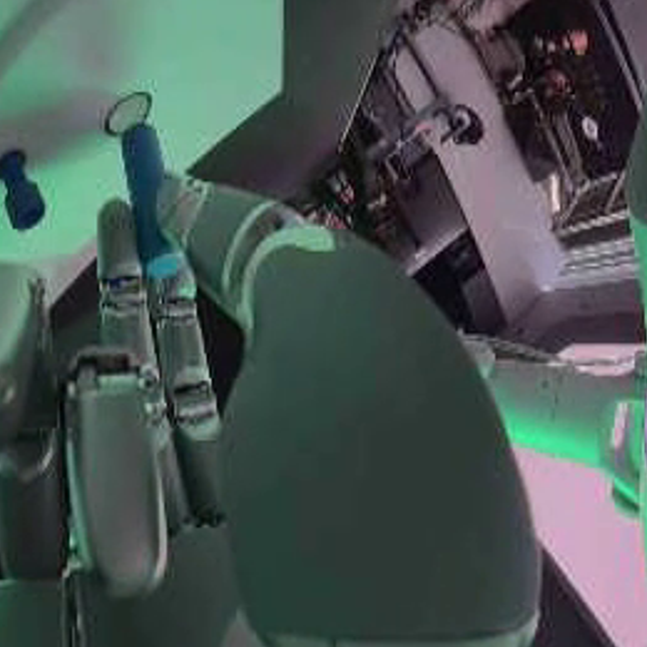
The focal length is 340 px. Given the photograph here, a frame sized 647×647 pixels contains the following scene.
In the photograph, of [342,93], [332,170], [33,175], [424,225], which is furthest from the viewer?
[424,225]

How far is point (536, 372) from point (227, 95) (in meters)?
0.429

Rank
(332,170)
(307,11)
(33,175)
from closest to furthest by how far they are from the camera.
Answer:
(33,175) < (307,11) < (332,170)

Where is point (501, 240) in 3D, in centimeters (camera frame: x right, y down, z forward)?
(168.8, -61.1, 294.8)

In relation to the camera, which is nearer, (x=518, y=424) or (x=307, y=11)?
(x=307, y=11)

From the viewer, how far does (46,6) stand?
0.050 m

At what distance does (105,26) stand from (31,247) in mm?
107

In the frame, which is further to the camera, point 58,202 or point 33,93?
point 58,202

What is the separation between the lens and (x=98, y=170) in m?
0.125

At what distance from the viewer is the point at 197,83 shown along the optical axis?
138mm

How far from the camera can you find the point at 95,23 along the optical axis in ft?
0.222

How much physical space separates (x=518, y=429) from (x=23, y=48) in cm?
52.4

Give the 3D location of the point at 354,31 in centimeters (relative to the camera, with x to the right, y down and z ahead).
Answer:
(3.1, -17.1, 21.4)

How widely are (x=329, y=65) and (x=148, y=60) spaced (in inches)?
7.14

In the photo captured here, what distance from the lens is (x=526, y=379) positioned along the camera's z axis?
1.336 ft

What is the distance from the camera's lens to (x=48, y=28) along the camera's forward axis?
2.17 inches

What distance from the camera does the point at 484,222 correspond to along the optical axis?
2938 mm

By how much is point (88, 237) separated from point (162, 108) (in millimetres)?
92

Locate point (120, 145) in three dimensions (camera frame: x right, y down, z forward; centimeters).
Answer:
(-8.9, -6.6, 12.4)

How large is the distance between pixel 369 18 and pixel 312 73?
56 mm

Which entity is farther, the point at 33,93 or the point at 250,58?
the point at 250,58

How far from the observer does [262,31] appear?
0.466ft

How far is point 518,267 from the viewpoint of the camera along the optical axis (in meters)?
2.989
